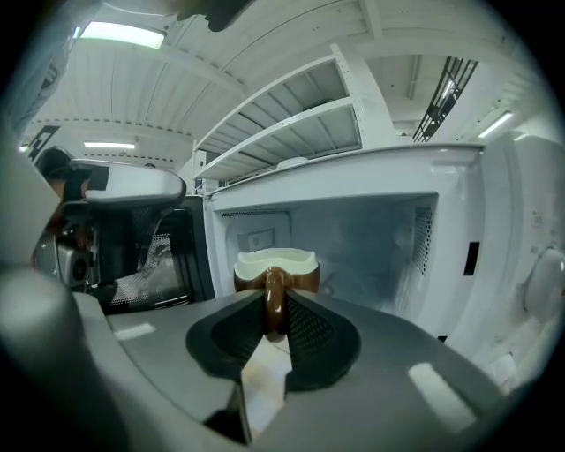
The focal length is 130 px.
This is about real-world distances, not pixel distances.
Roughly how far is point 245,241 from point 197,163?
5.706 metres

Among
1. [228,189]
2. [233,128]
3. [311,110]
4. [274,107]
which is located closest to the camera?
[228,189]

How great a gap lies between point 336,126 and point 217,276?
1.036m

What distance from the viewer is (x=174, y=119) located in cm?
182.7

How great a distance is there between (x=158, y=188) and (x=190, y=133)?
3.738m

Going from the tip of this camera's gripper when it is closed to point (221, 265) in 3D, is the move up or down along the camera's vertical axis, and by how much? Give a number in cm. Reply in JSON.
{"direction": "down", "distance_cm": 2.7}

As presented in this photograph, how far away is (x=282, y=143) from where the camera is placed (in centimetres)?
99.1

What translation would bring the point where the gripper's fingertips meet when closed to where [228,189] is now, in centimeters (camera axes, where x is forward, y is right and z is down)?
(7.7, -6.8, -10.2)

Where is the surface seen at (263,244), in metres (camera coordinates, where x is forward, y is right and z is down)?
(0.346, -0.043, 0.058)

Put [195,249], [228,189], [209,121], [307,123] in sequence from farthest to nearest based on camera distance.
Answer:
1. [209,121]
2. [307,123]
3. [195,249]
4. [228,189]

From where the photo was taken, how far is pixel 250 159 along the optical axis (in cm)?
123.6

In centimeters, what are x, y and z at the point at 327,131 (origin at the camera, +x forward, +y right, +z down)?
(81.6, 34.3, -65.0)

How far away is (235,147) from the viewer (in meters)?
0.996

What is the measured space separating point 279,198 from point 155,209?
109 millimetres

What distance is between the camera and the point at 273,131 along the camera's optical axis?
0.774 metres

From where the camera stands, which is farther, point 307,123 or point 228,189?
point 307,123

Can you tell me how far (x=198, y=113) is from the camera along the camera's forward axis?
1871mm

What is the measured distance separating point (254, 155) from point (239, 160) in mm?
167

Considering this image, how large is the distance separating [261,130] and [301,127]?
80.5 cm

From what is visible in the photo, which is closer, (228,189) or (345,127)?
(228,189)

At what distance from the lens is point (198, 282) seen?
0.695 ft

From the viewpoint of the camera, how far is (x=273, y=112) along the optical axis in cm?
106.8

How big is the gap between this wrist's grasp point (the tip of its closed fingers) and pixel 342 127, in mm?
1042

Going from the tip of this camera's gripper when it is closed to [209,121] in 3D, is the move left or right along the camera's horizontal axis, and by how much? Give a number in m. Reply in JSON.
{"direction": "left", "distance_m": 1.448}

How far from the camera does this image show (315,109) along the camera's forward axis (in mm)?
587

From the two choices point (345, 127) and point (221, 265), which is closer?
point (221, 265)

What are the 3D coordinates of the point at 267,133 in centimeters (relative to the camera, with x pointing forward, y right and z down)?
(79.8, -8.7, -60.0)
